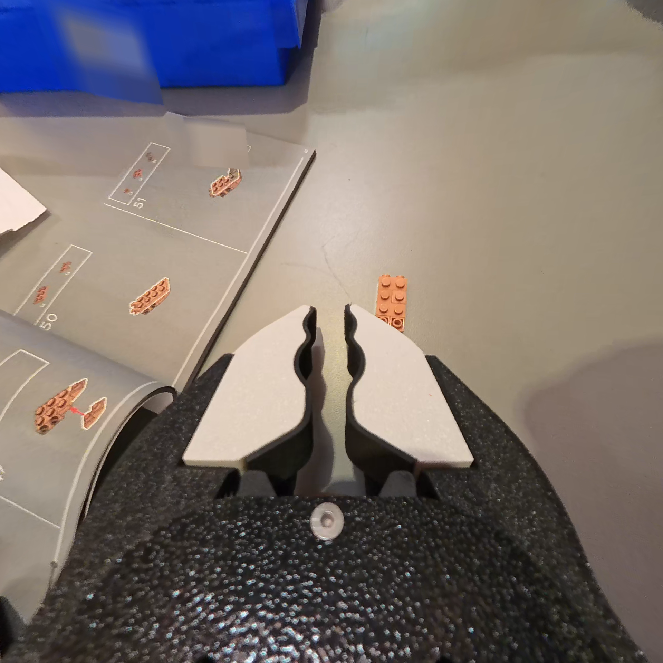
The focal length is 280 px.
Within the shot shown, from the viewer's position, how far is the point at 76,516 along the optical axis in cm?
11.4

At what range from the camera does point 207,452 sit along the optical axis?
64 millimetres

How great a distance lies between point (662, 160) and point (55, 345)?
37.2 cm

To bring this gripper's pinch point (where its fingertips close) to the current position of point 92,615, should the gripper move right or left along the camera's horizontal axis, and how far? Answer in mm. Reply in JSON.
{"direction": "left", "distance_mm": 33}

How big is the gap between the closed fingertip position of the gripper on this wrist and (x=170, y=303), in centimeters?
9.9

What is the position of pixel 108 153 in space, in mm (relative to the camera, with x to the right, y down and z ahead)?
(-170, -135, 212)

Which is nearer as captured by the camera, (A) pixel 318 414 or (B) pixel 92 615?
(B) pixel 92 615

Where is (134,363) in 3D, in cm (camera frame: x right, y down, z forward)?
(-11.0, 1.8, 15.6)

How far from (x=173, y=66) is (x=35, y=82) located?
127 millimetres

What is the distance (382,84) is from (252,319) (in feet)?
0.691

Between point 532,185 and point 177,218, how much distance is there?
0.769 ft

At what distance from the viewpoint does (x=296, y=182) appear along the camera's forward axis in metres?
0.189

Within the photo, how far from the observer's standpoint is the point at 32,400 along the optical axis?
12.0 cm

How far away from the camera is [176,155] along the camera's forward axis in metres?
0.205

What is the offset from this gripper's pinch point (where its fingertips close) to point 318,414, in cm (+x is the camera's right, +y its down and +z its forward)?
(-0.6, 5.5, 0.3)

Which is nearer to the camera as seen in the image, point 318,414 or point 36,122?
point 318,414

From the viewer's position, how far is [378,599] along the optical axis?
4.1cm

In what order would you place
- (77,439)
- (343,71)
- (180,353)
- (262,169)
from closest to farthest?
(77,439), (180,353), (262,169), (343,71)

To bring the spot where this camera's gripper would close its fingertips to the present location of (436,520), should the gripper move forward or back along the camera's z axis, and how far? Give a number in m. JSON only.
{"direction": "back", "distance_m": 0.094}

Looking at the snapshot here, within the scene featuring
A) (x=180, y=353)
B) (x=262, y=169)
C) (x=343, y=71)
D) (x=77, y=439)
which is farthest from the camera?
(x=343, y=71)

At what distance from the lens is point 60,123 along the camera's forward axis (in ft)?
0.743

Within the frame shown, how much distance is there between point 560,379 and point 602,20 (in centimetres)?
30.0

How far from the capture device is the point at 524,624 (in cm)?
3.9

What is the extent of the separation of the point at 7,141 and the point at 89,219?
0.124 meters

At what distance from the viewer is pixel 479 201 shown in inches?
7.05

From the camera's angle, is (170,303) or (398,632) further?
(170,303)

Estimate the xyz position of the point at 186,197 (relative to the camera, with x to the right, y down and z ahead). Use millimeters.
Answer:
(-100, -93, 192)
